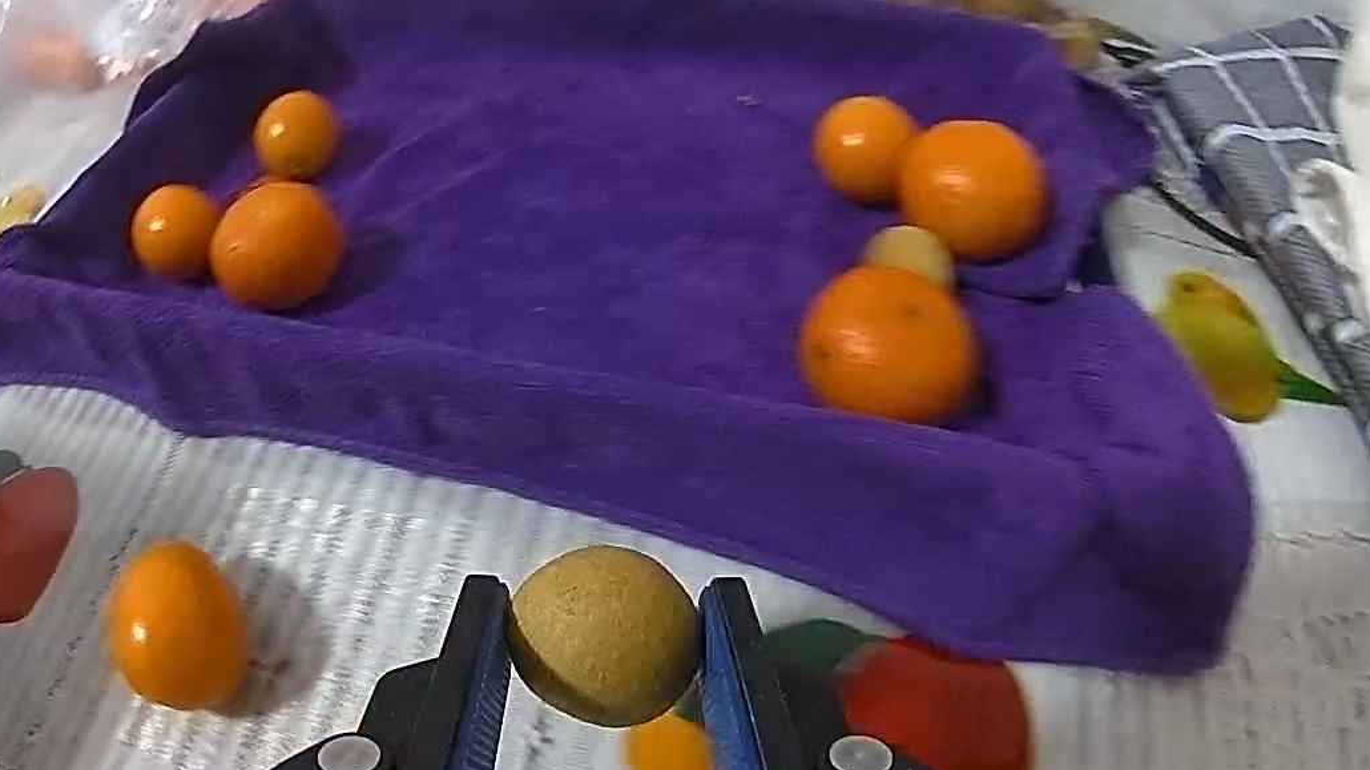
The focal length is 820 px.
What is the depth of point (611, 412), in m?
0.16
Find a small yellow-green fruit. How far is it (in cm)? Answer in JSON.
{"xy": [605, 636], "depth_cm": 10.2}
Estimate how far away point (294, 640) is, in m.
0.17
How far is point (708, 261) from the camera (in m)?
0.23
